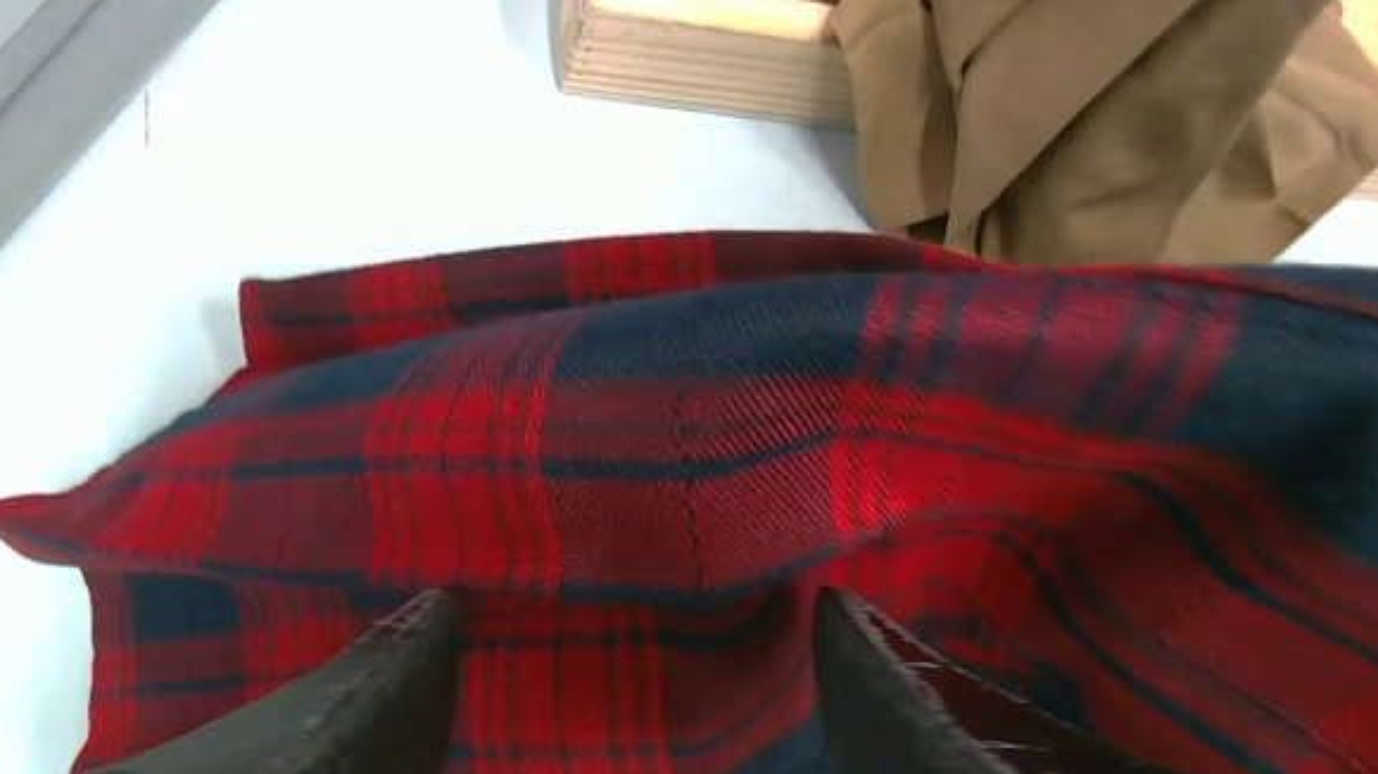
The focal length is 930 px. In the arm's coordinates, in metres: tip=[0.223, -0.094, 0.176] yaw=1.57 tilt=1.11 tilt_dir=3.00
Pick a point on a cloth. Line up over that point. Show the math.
Cloth: pixel (1079, 89)
Going straight down, the gripper lands at: (504, 639)
Error right in the image: about 0.163 m
Error up in the image: about 0.166 m
Image right, in the arm's axes = (cos(yaw), sin(yaw)) = (cos(1.57), sin(1.57)) = (0.001, 1.000)
Image up, in the arm's axes = (-sin(yaw), cos(yaw)) = (-1.000, 0.001)
Move = error right * image right + error up * image up = 0.163 * (0.001, 1.000) + 0.166 * (-1.000, 0.001) = (-0.166, 0.163) m
Target = tip + move = (0.223, -0.094) + (-0.166, 0.163) = (0.057, 0.069) m
Distance to move = sqrt((-0.166)^2 + 0.163^2) = 0.233 m
Already lined up (within 0.02 m)? 0.233 >= 0.02, so no
